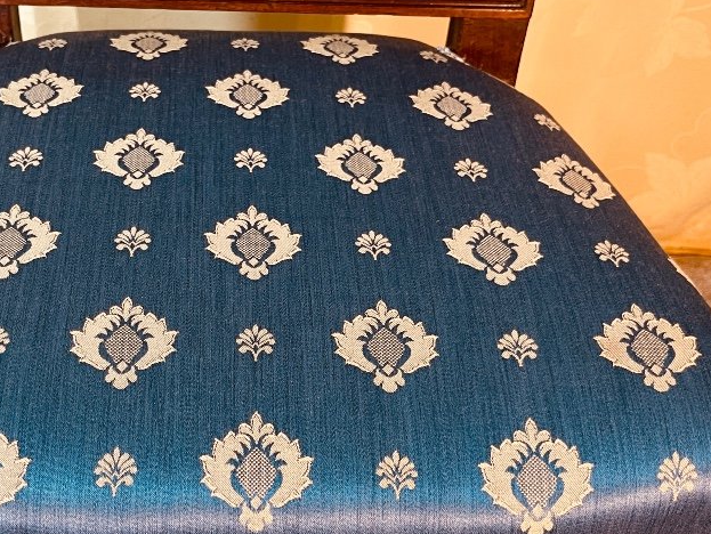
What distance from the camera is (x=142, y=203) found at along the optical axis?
0.49 m

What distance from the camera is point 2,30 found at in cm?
62

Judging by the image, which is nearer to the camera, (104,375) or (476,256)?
(104,375)

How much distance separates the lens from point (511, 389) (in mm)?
432

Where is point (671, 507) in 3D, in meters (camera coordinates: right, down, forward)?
(0.13, 0.10, 0.43)

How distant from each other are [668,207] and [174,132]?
28.8 inches

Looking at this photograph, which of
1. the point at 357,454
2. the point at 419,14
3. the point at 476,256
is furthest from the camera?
the point at 419,14

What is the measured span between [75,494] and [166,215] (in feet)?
0.51

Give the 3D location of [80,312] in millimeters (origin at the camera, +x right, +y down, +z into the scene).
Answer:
(-123, 20, 435)

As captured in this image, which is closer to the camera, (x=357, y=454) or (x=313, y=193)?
(x=357, y=454)

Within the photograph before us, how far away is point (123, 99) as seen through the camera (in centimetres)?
56

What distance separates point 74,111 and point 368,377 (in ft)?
0.78

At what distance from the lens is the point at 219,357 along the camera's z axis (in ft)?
1.39

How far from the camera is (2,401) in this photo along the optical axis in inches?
15.7

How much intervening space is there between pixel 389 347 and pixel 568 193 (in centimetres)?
16

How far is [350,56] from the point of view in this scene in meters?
0.62

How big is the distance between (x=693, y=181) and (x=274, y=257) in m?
0.75

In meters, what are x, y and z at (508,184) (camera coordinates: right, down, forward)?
(0.08, -0.04, 0.54)

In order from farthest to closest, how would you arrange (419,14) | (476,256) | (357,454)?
(419,14) > (476,256) > (357,454)

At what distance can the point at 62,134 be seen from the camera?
1.73ft

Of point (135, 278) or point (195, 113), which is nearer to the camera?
point (135, 278)

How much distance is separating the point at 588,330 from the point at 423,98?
0.62 feet

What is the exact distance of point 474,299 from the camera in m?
0.47
